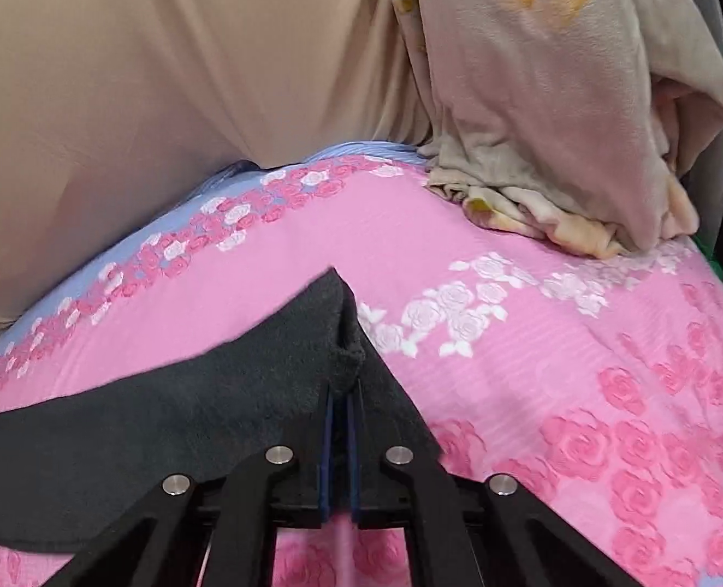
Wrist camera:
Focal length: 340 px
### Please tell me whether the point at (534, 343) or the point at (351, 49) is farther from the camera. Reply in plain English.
I think the point at (351, 49).

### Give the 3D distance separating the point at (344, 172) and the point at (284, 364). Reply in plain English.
Estimated: 27.3cm.

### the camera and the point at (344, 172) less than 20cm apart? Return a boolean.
false

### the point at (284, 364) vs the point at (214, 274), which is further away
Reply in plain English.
The point at (214, 274), by depth.

